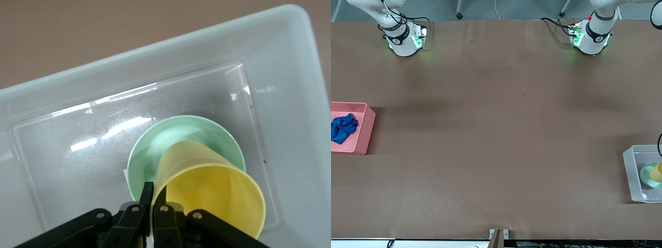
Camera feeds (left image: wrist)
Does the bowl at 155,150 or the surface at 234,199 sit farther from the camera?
The bowl at 155,150.
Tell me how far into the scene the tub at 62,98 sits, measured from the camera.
203 millimeters.
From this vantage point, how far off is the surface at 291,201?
228 millimeters.
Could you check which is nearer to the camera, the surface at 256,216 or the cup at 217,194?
The surface at 256,216.
